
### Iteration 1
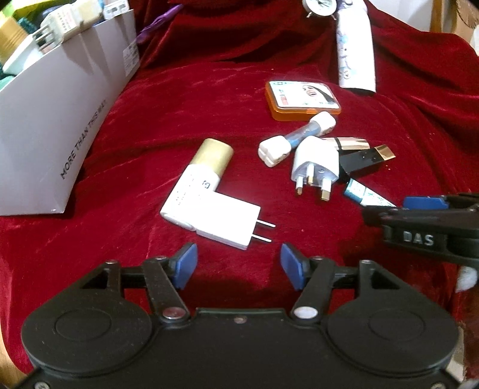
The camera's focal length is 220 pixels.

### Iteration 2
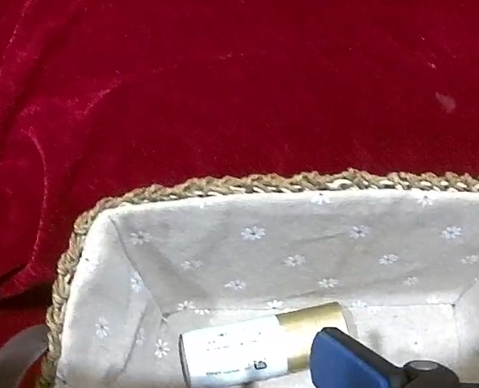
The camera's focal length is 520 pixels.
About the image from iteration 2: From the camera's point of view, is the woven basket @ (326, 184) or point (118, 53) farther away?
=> point (118, 53)
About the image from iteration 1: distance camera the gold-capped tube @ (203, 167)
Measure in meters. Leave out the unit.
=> 0.180
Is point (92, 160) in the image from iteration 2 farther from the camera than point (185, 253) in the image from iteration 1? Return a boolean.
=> True
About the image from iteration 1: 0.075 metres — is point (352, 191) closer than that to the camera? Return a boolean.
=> False
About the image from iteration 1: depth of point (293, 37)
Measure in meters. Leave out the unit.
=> 0.281
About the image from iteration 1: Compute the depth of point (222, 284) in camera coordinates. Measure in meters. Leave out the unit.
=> 0.144
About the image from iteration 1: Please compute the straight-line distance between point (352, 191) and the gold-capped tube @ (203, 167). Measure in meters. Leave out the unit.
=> 0.134
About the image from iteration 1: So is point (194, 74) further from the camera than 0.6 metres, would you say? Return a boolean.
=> False
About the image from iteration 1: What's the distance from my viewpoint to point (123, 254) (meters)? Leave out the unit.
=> 0.148
